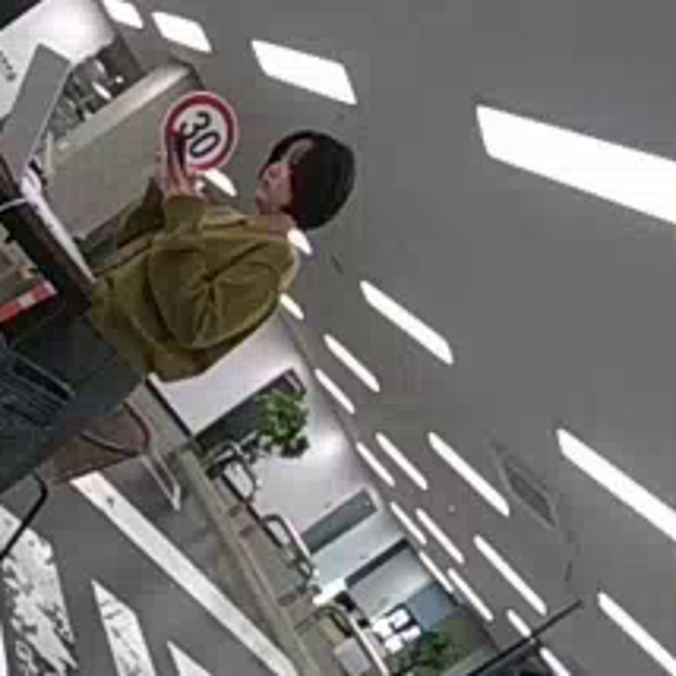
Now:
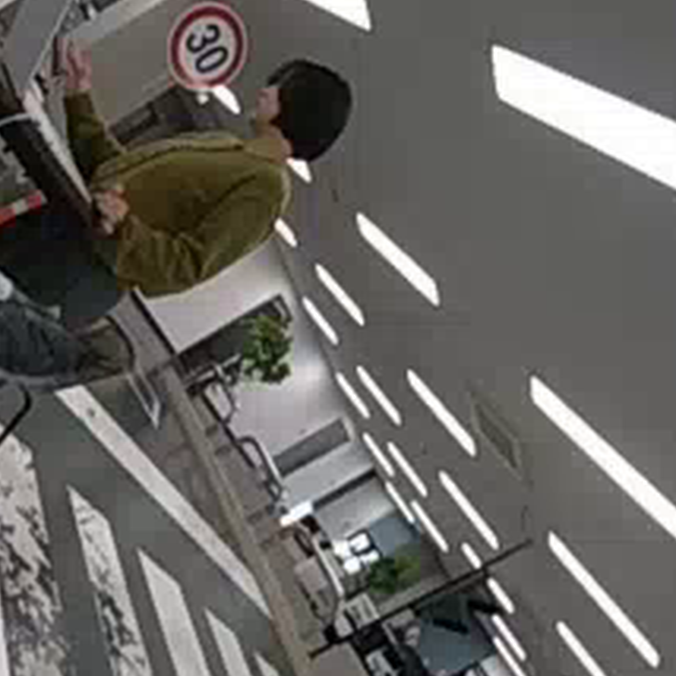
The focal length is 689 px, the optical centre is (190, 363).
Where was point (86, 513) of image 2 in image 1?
[112, 607]
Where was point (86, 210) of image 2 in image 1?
[91, 289]
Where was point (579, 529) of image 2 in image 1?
[630, 586]
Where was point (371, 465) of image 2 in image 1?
[401, 535]
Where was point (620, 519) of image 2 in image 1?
[673, 572]
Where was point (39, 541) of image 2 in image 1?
[64, 641]
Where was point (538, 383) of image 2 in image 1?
[566, 435]
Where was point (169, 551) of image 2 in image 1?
[200, 642]
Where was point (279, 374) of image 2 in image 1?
[298, 448]
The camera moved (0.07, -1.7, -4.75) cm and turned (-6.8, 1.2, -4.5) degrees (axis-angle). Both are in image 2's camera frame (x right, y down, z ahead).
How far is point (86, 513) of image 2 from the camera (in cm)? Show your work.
In image 1: (112, 607)
Lens distortion: small
With the camera's turn undone = (112, 607) rotated by (6.8, -1.2, 4.5) degrees = (85, 512)
Disparity in x = 85 − 86 = -1 px, too small to triangulate
Estimated depth ≈ 344.2 cm
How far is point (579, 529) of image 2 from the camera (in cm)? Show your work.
In image 1: (630, 586)
Lens distortion: small
With the camera's turn undone = (630, 586) rotated by (6.8, -1.2, 4.5) degrees = (581, 528)
Disparity in x = 581 − 579 = 2 px, too small to triangulate
Estimated depth ≈ 533.8 cm
